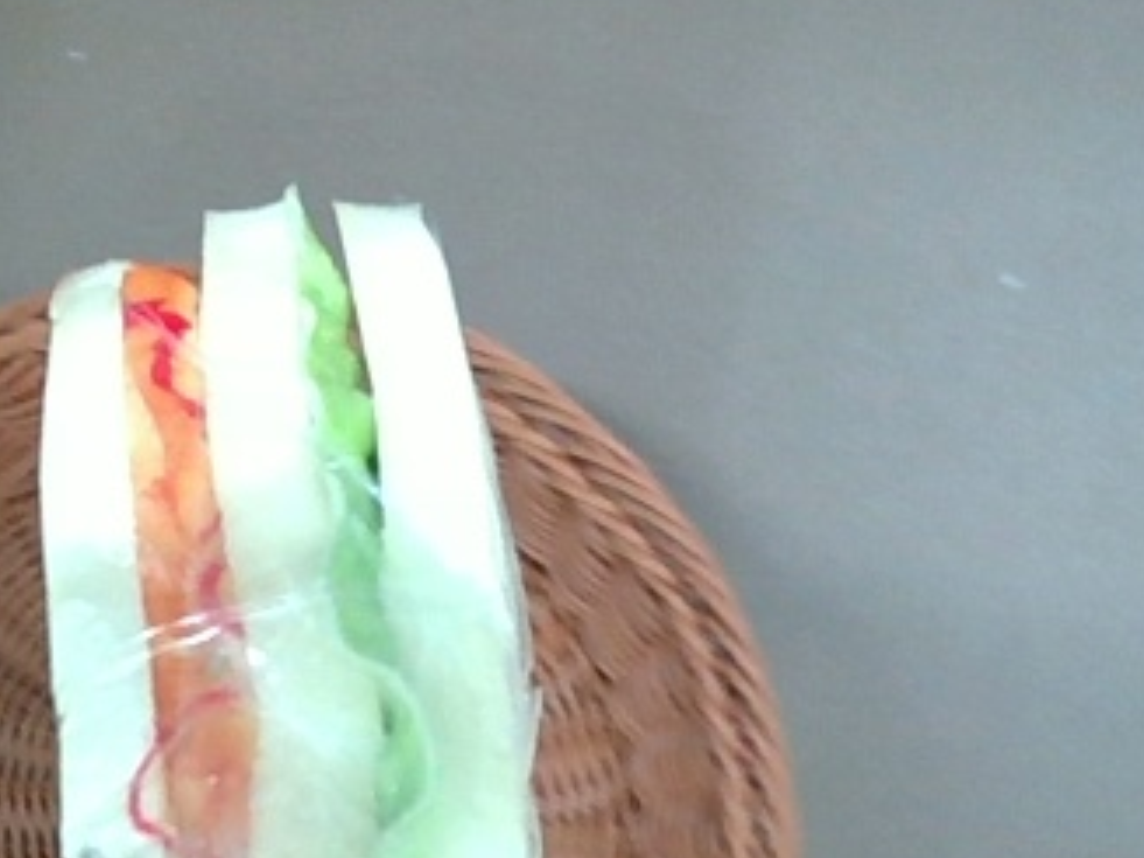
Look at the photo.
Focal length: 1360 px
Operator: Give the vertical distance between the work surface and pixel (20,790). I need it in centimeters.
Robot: Approx. 1.5 cm.
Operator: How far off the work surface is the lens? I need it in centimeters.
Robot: Approx. 38.0 cm.
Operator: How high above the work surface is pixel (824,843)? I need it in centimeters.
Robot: Approx. 0.0 cm.
